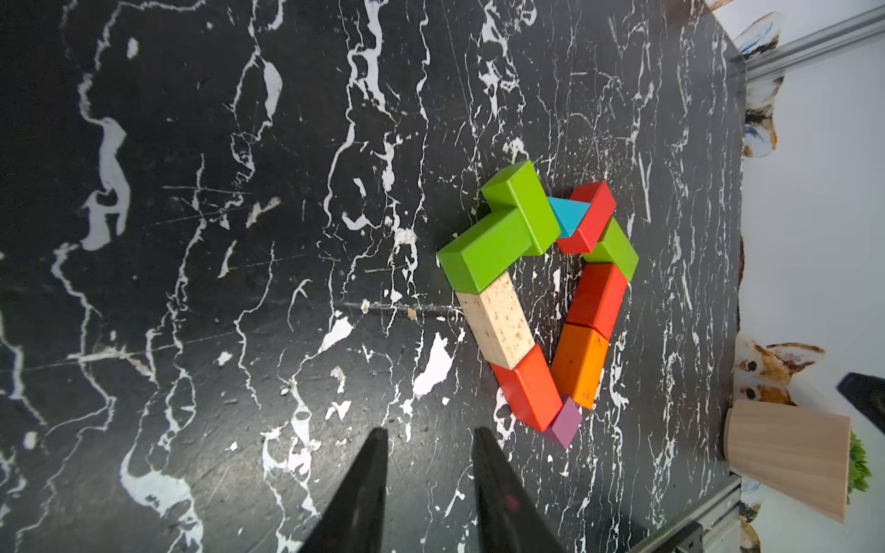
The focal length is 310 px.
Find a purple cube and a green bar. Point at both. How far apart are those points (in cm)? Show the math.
Purple cube: pixel (564, 423), depth: about 24.4 cm
Green bar: pixel (520, 205), depth: about 21.6 cm
Difference across the image: about 16.2 cm
Depth difference = 24.4 - 21.6 = 2.8 cm
Total distance = sqrt(difference across the image^2 + depth difference^2) = sqrt(16.2^2 + 2.8^2) = 16.4 cm
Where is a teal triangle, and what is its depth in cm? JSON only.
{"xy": [568, 215], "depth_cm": 24.4}
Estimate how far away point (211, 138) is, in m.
0.148
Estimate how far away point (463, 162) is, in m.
0.226
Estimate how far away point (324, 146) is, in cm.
17.5
